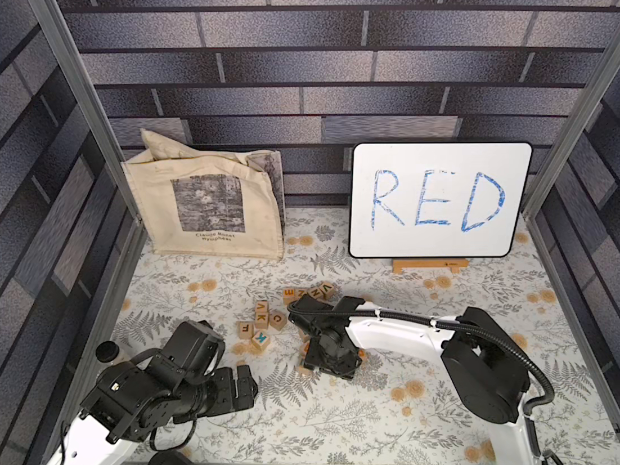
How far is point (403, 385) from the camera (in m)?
0.90
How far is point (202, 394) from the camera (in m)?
0.58
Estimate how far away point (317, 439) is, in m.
0.82
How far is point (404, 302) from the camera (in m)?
1.03
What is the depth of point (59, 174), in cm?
89.3
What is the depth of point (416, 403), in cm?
87.2
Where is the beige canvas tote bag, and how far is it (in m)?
(219, 204), 1.022 m
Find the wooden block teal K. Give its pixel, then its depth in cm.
(260, 340), 93.2 cm
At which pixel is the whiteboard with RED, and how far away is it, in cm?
(409, 200), 98.3 cm
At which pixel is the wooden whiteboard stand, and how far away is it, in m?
(398, 265), 1.068 m
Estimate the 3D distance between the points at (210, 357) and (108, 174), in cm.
78.7
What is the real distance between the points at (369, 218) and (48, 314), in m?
0.74
